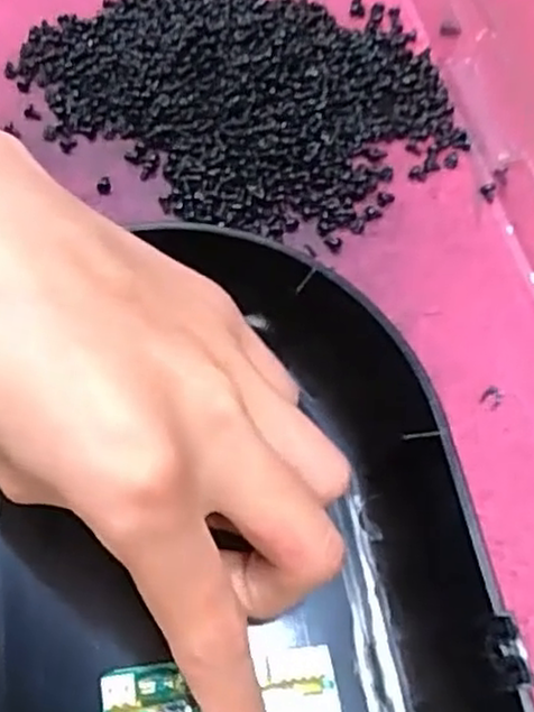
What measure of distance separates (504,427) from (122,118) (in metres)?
0.168

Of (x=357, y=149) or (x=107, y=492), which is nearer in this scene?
(x=107, y=492)

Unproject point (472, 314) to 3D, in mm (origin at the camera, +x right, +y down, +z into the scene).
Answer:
(66, -15, 273)

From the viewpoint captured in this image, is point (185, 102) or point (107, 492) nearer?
point (107, 492)

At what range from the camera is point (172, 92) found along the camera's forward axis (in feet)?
0.934

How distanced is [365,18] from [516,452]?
0.178 meters

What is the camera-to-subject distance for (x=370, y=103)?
297 millimetres

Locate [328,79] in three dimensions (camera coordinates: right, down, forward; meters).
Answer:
(0.022, -0.104, 0.295)

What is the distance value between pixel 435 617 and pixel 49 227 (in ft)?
0.482

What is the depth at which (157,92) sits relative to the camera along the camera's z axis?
0.285m

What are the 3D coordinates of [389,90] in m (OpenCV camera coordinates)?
(0.045, -0.100, 0.300)

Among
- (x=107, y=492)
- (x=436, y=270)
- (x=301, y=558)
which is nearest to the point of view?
(x=107, y=492)

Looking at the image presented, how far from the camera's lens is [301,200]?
0.922ft

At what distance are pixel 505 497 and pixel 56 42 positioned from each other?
0.232 meters

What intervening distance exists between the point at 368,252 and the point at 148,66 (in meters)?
0.108

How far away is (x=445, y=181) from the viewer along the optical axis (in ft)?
0.959

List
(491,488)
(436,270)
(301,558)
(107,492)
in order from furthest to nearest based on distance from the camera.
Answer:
(436,270) → (491,488) → (301,558) → (107,492)

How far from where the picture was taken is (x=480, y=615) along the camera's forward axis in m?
0.224

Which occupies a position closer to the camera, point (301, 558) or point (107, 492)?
point (107, 492)

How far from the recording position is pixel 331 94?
293mm

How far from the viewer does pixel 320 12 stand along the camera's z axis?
308 mm

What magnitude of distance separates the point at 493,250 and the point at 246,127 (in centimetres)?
9.5

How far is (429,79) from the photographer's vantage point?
11.94 inches
